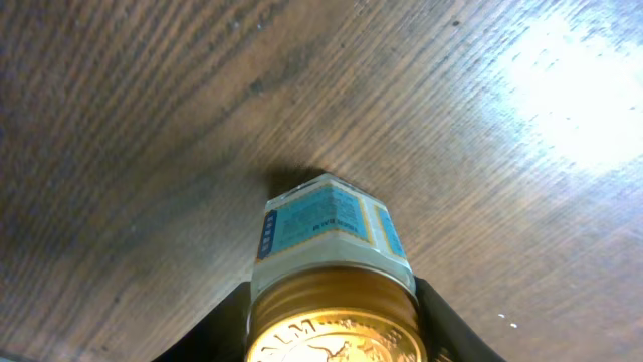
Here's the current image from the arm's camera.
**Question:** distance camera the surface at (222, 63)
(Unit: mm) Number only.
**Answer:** 88

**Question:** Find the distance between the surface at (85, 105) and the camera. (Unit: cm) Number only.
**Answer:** 9.1

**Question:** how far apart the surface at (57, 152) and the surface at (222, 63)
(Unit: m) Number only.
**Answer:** 0.058

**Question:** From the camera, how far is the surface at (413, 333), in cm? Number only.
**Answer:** 6.9

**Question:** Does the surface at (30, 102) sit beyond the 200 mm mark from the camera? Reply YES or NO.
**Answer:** NO

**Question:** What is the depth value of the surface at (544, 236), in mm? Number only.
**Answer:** 120

